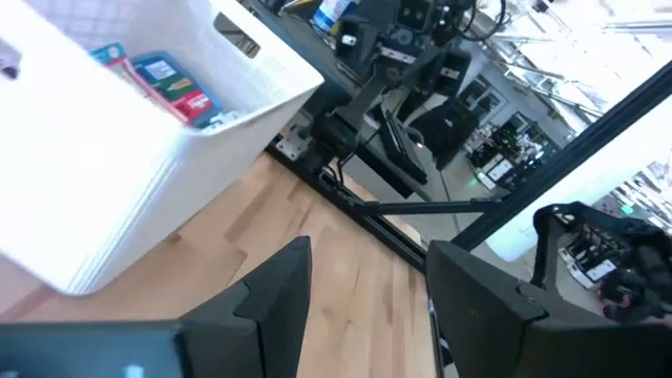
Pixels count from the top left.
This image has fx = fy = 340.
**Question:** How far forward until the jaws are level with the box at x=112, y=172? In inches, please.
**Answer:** 4.7

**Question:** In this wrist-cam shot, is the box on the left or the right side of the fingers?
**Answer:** left

